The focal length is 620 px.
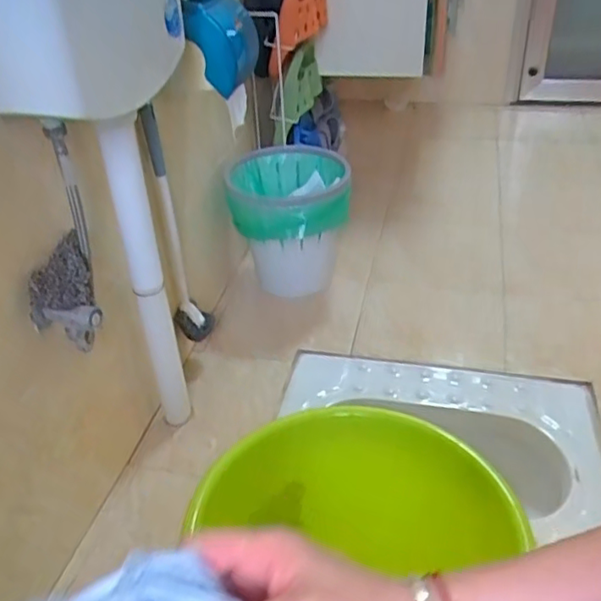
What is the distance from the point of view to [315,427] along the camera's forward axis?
2.234 ft

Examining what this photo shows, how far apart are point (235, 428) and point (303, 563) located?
0.80m

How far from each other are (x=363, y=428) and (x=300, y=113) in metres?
0.97

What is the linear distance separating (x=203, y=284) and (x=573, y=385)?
731mm

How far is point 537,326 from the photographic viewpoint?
4.031 feet

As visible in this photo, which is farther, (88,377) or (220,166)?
(220,166)

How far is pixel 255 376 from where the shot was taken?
114.5 cm

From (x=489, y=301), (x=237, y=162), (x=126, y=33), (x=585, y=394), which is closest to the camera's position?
(x=126, y=33)

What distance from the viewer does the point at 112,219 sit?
0.85 m

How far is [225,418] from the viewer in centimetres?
108.4

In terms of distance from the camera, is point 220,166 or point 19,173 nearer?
point 19,173

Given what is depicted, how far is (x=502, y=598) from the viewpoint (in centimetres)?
29.9

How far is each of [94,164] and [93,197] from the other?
0.05m

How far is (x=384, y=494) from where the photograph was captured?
0.72 m

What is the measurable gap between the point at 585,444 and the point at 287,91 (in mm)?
944

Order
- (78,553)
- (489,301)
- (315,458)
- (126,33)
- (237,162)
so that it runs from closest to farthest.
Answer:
(315,458) → (126,33) → (78,553) → (489,301) → (237,162)

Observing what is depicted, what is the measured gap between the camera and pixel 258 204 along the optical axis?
1185mm

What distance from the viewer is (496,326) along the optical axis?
1.25m

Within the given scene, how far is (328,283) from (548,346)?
467 millimetres

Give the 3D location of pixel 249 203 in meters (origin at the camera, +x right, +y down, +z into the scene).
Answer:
(-0.099, -0.187, 1.194)

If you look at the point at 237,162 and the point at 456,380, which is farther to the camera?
the point at 237,162

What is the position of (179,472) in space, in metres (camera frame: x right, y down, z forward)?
(-0.199, 0.282, 1.014)

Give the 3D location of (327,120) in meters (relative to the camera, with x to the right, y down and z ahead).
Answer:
(0.077, -0.523, 1.796)
